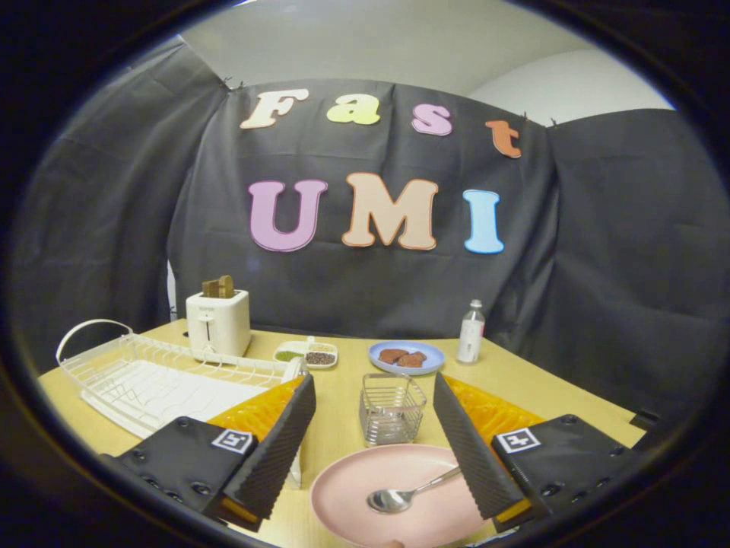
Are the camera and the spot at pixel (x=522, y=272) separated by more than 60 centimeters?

yep

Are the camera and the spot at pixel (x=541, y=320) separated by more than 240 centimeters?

nope

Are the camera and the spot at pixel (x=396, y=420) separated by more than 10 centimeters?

yep

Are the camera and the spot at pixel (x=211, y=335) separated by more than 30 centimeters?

yep

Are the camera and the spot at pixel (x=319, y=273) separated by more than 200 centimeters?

nope

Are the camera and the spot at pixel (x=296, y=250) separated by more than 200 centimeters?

nope

